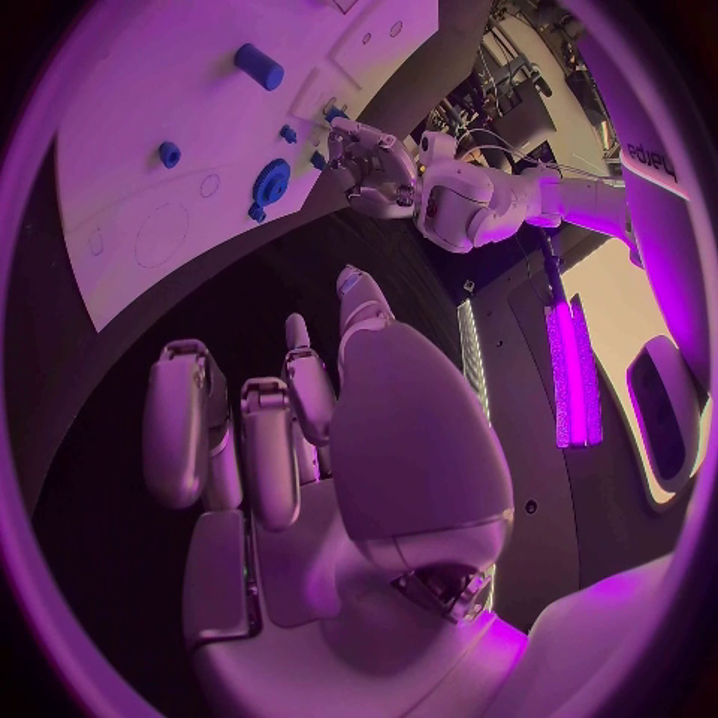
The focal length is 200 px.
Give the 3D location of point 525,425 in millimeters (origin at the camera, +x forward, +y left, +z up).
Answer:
(1185, -1319, -409)

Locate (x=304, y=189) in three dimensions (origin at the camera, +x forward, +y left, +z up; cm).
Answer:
(33.9, 10.0, 27.1)

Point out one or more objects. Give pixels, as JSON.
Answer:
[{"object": "board", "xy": [150, 77]}]

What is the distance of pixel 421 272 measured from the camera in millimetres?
2098

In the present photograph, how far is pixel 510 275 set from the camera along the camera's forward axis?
6.798 feet

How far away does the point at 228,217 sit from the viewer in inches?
8.37

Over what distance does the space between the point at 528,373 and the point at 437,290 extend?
1383 millimetres

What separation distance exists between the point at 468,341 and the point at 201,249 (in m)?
2.547

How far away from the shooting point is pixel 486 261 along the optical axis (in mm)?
2303

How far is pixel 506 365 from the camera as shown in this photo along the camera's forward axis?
1.593 m

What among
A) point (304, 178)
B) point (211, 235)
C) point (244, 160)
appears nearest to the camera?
point (244, 160)

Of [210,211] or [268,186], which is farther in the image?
[268,186]

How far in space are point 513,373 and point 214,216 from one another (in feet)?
6.857

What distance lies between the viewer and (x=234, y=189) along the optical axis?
7.23 inches

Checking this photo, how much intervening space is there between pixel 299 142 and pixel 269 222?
0.541ft

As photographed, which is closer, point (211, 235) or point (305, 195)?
point (211, 235)

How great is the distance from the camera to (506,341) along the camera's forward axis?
1.713m

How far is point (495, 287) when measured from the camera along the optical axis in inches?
87.70
